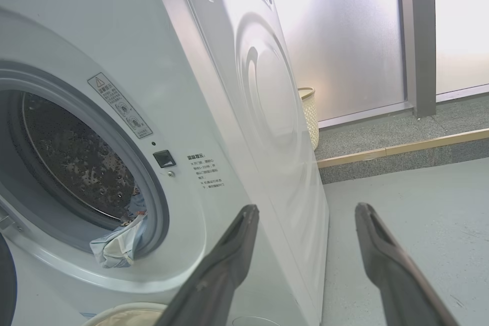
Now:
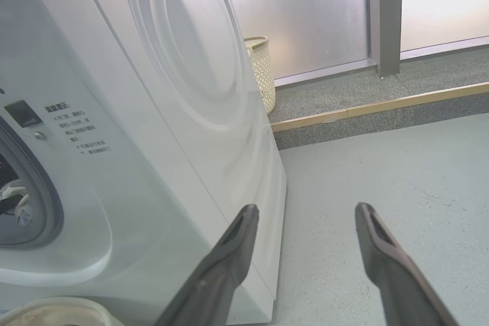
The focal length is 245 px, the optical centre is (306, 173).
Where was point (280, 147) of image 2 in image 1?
[323, 182]
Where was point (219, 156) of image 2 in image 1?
[284, 190]
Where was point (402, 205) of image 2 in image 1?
[443, 240]
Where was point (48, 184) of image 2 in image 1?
[165, 207]
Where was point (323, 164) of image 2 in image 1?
[363, 199]
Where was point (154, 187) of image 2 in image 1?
hidden
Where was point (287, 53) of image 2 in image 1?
[329, 99]
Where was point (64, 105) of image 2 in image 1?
[200, 155]
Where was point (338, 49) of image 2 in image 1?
[376, 94]
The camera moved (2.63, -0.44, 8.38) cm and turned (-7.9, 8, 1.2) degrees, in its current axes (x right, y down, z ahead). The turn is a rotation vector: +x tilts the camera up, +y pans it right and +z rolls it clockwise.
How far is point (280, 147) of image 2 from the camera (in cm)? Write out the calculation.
Match in image 1: (323, 182)
Lens distortion: small
With the camera's turn undone = (323, 182) rotated by (7.9, -8, -1.2) degrees = (289, 148)
Disparity in x = 289 - 280 = 9 px, too small to triangulate
Depth ≈ 103.1 cm
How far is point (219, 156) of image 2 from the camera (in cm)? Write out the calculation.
Match in image 1: (284, 190)
Lens distortion: small
With the camera's turn undone = (284, 190) rotated by (7.9, -8, -1.2) degrees = (249, 157)
Disparity in x = 249 - 219 = 30 px
Pixels from centre = 249 - 306 = -57 px
Depth = (focal length * move right - pixels from centre * move ahead) / disparity = (245 * 2.63 - (-57) * 8.38) / 30 = (644.35 - (-477.66)) / 30 = 1122.01 / 30 = 37.4 cm
